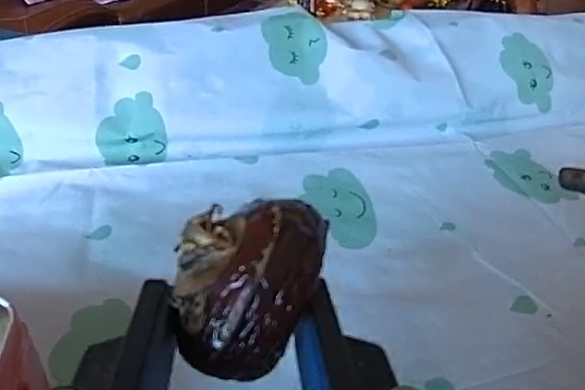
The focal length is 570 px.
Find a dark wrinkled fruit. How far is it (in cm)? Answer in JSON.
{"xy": [248, 301], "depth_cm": 10.1}
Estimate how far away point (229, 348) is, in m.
0.100
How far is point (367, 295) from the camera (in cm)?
23.4
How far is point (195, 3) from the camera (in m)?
2.581
